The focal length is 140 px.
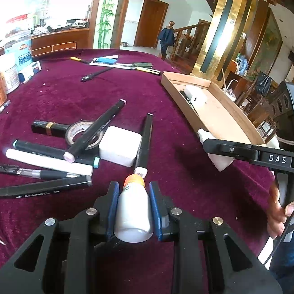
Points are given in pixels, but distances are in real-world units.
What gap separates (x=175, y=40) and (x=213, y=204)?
353.2cm

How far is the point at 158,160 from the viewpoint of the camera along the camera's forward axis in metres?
0.209

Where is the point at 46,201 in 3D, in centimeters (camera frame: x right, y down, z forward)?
(-11.6, 6.5, 12.4)

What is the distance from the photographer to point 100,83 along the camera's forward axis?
1.032ft

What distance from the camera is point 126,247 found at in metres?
0.122

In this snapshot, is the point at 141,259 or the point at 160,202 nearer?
the point at 160,202

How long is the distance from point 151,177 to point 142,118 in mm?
124

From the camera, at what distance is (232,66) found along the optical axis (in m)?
1.665

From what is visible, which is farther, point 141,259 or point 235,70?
point 235,70

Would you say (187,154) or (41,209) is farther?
(187,154)

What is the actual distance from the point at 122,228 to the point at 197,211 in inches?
5.28

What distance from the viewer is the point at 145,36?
366.8cm

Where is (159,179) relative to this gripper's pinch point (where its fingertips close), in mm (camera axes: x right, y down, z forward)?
(30, 8, 60)

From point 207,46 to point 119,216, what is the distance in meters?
2.422

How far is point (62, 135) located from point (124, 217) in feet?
0.547

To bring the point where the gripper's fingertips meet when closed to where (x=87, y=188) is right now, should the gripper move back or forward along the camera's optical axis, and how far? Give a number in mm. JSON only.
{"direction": "forward", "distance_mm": 23}

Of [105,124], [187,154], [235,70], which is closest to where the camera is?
[105,124]

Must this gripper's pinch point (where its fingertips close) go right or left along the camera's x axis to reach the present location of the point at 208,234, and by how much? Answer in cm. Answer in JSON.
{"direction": "right", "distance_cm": 5.1}

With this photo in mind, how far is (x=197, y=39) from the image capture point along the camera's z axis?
104.87 inches

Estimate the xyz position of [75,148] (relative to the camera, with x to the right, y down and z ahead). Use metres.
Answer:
(-0.083, 0.002, 0.147)

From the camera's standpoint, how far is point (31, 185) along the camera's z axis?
116mm

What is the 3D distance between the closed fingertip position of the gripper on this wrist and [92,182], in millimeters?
62

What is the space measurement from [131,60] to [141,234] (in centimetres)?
58.7

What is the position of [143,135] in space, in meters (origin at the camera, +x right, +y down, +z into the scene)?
(-0.005, -0.018, 0.203)

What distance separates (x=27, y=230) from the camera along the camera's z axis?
0.304ft

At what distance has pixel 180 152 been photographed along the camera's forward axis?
234 mm

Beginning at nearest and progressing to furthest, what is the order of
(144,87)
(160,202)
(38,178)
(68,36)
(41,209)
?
(160,202) → (41,209) → (38,178) → (144,87) → (68,36)
